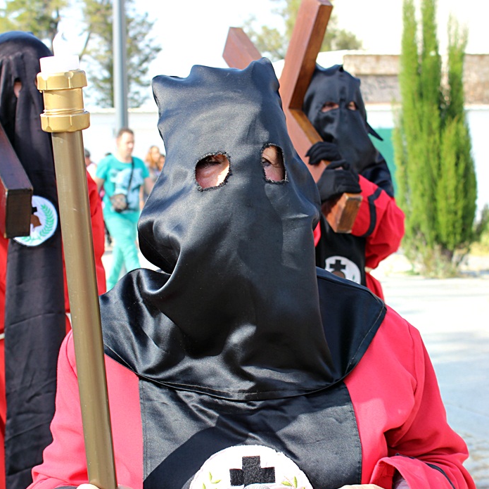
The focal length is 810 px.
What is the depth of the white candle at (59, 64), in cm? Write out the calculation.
Endpoints: (40, 66), (79, 61)
Physical size ~ 6.0 cm
Apparent size = sqrt((79 - 40)**2 + (66 - 61)**2) = 39 px
Depth = focal length * physical size / apparent size = 810 * 6.0 / 39 = 124.6 cm
